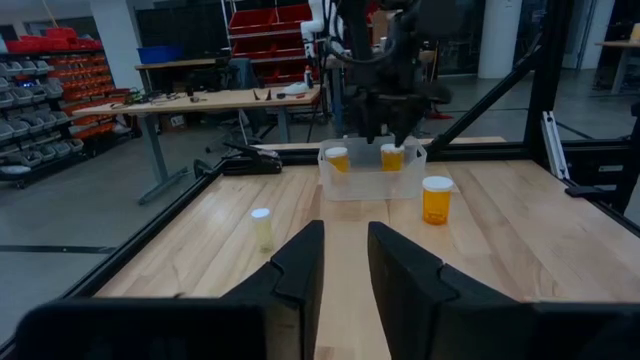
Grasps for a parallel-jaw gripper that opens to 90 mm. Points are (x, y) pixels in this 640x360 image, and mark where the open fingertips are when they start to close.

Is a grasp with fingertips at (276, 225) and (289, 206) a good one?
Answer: No

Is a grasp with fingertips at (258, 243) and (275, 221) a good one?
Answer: Yes

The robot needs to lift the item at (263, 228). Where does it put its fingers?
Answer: [[247, 236], [278, 225]]

